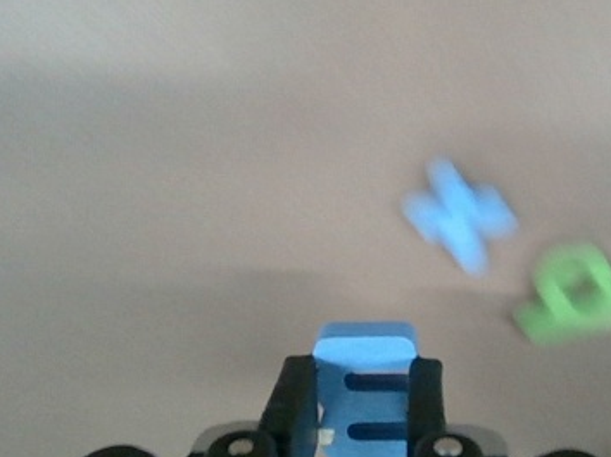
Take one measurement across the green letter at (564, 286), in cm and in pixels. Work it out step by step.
Physical size: about 3.0 cm
Edges: (556, 247), (575, 337)
Size in the image = sqrt((575 - 556)^2 + (337 - 247)^2) = 92 px
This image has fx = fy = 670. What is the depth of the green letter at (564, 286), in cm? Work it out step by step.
Depth = focal length * physical size / size in the image = 670 * 3.0 / 92 = 21.8 cm
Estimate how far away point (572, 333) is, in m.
0.215
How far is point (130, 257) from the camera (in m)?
0.217
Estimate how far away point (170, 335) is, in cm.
22.0
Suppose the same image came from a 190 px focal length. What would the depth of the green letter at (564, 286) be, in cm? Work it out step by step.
Depth = focal length * physical size / size in the image = 190 * 3.0 / 92 = 6.2 cm
